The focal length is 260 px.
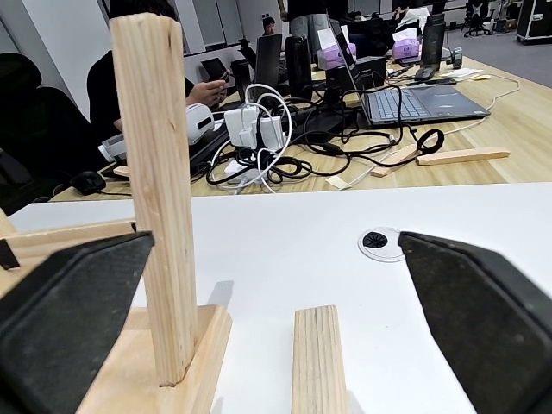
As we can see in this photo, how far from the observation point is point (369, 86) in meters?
0.978

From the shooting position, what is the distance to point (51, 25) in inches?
46.26

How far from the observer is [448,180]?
38.8 centimetres

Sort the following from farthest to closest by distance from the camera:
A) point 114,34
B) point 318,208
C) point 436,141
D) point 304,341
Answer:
point 436,141 → point 318,208 → point 304,341 → point 114,34

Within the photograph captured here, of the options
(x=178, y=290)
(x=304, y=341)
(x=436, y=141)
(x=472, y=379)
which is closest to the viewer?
(x=472, y=379)

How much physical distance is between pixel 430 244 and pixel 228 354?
199 mm

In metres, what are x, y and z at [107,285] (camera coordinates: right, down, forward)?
(-0.044, 0.017, 0.069)

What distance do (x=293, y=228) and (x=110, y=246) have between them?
0.282 m

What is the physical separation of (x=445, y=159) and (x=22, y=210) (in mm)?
845

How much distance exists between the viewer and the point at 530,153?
0.408 metres

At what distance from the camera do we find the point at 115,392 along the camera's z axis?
186 millimetres

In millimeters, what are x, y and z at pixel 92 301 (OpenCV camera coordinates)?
(-44, 19, 63)

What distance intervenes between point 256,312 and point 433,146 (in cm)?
44.5

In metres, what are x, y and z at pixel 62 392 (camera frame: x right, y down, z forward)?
(-0.044, 0.035, 0.053)

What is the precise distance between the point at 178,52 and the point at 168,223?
0.087m

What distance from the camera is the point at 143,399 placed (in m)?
0.179

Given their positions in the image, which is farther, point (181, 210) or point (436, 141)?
point (436, 141)

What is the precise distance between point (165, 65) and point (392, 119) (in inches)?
23.97

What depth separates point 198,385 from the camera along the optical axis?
18.1 centimetres

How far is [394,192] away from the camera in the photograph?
0.372 metres

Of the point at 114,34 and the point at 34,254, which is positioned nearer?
the point at 114,34

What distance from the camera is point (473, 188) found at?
34.6 centimetres

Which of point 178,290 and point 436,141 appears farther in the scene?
point 436,141
